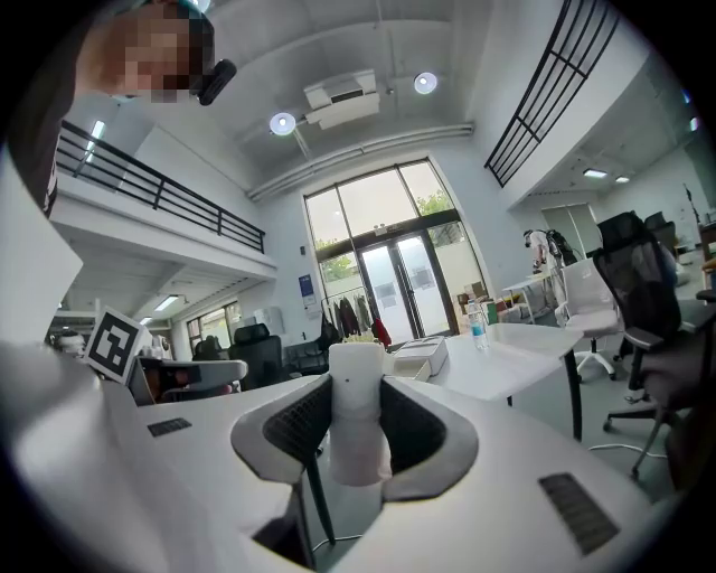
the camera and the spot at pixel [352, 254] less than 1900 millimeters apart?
Nope.
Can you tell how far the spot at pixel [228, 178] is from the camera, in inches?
113.1 inches.
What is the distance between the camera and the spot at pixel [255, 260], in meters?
3.102 meters.
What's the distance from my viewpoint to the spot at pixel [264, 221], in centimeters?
390.8 centimeters.
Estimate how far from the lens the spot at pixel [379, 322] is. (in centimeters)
308.5 centimeters.
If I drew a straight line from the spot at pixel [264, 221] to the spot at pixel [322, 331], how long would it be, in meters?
3.255 meters.
